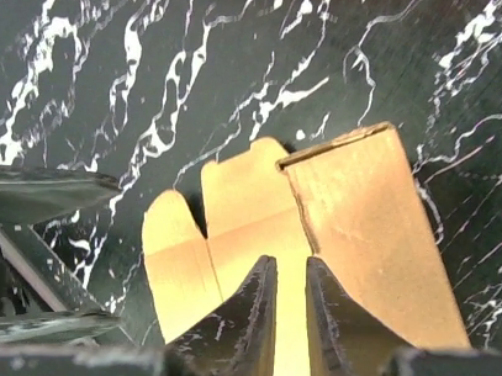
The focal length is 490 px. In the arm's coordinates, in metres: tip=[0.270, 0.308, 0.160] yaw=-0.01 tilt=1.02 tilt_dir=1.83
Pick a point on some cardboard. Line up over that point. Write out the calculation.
Cardboard: at (338, 200)
Spot straight below the gripper: (345, 266)
Offset right in the image ≈ -0.002 m
Offset up in the image ≈ 0.027 m
Image right, in the arm's axes = (cos(yaw), sin(yaw)) = (cos(-0.01), sin(-0.01)) = (1.000, -0.010)
Image up, in the arm's axes = (-sin(yaw), cos(yaw)) = (0.010, 1.000)
Move = offset right * image right + offset up * image up = -0.002 * (1.000, -0.010) + 0.027 * (0.010, 1.000) = (-0.002, 0.027) m
Goal = tip + move = (0.270, 0.308) + (-0.002, 0.027) = (0.268, 0.335) m
Distance to move = sqrt((-0.002)^2 + 0.027^2) = 0.027 m
Lined up before the move (within 0.02 m)? 0.027 >= 0.02, so no
